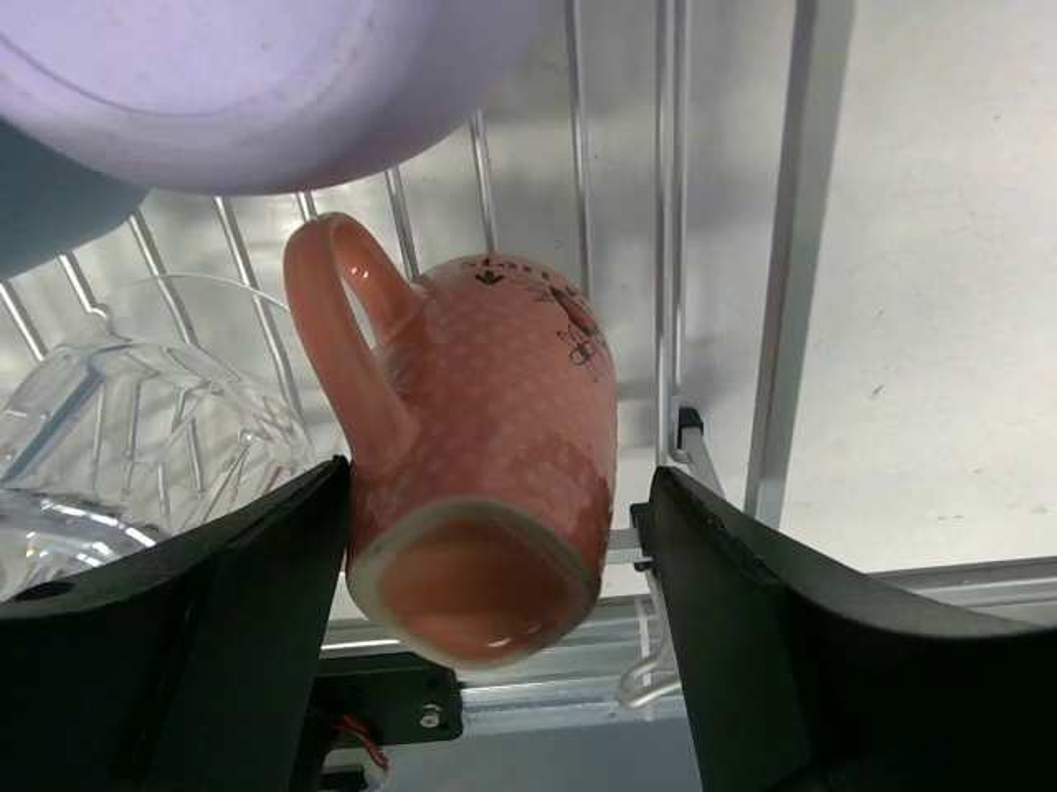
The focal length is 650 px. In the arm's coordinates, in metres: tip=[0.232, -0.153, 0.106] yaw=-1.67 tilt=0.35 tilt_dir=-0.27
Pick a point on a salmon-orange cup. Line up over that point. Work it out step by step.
Salmon-orange cup: at (488, 479)
Going straight down, the gripper lands at: (500, 476)
Offset right in the picture ≈ -0.002 m
Offset up in the picture ≈ 0.022 m
Picture right, in the arm's axes = (cos(yaw), sin(yaw)) = (cos(-1.67), sin(-1.67)) = (-0.099, -0.995)
Picture up, in the arm's axes = (-sin(yaw), cos(yaw)) = (0.995, -0.099)
Move = offset right × picture right + offset up × picture up = -0.002 × (-0.099, -0.995) + 0.022 × (0.995, -0.099) = (0.022, 0.000) m
Target = tip + move = (0.232, -0.153) + (0.022, 0.000) = (0.254, -0.153) m
Distance to move = √(0.022² + 0.000²) = 0.022 m
Lined up already (within 0.02 m)? 0.022 ≥ 0.02, so no
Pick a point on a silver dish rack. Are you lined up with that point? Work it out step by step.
Silver dish rack: at (669, 248)
Going straight down, the gripper lands at: (500, 476)
Offset right in the picture ≈ 0.061 m
Offset up in the picture ≈ 0.022 m
Picture right, in the arm's axes = (cos(yaw), sin(yaw)) = (cos(-1.67), sin(-1.67)) = (-0.099, -0.995)
Picture up, in the arm's axes = (-sin(yaw), cos(yaw)) = (0.995, -0.099)
Move = offset right × picture right + offset up × picture up = 0.061 × (-0.099, -0.995) + 0.022 × (0.995, -0.099) = (0.016, -0.063) m
Target = tip + move = (0.232, -0.153) + (0.016, -0.063) = (0.248, -0.216) m
Distance to move = √(0.016² + (-0.063)²) = 0.065 m
Lined up (within 0.02 m)? 0.065 ≥ 0.02, so no
